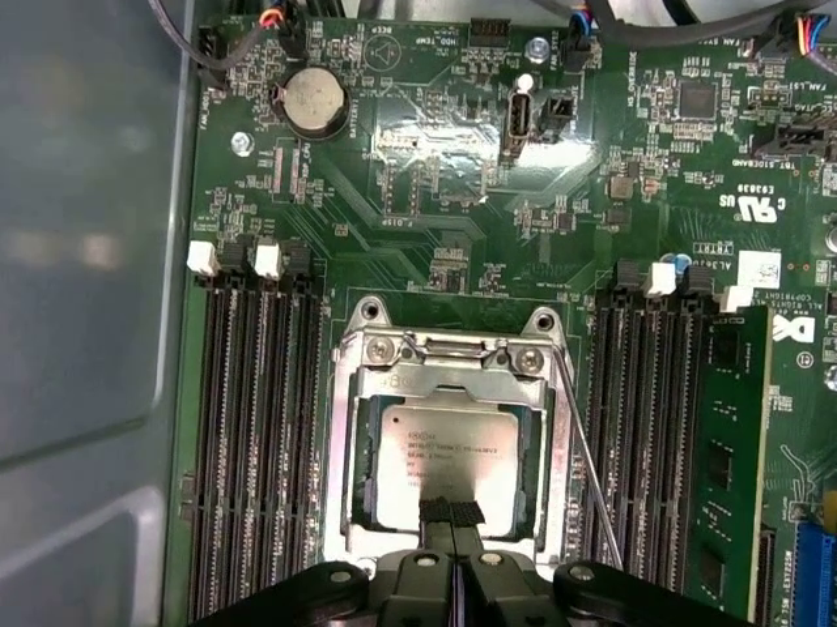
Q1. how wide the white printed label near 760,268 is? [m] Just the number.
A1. 0.013

